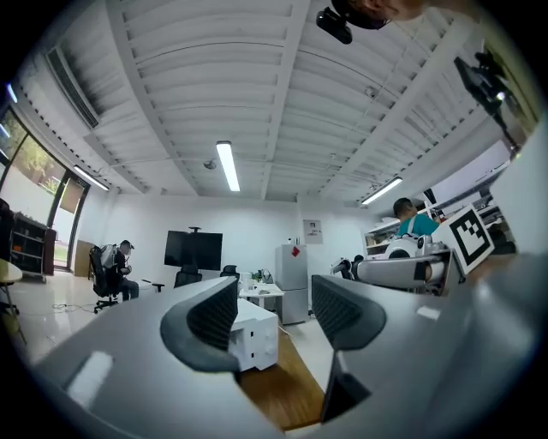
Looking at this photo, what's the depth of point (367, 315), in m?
0.040 m or so.
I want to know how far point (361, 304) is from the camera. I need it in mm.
47 mm, roughly.
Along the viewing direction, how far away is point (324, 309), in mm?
73 mm or so.
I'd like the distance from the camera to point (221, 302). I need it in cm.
It's 6.5 cm away.
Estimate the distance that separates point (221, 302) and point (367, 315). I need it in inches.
Best guess: 3.0 in.
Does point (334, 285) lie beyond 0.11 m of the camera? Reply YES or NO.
NO
